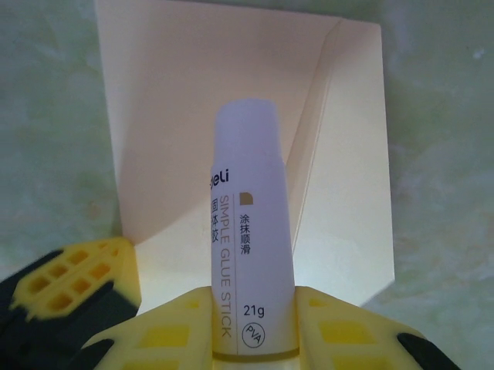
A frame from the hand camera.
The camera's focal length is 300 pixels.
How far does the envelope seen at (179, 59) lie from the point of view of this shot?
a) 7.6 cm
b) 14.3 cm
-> b) 14.3 cm
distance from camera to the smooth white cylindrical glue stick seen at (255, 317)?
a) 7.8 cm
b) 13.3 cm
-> a) 7.8 cm
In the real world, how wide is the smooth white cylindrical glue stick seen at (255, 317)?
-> 2.3 cm
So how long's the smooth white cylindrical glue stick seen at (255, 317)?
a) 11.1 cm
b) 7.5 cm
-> b) 7.5 cm
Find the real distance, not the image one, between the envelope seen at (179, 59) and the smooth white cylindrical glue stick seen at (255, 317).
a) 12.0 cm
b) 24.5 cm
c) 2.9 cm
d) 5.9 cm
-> a) 12.0 cm
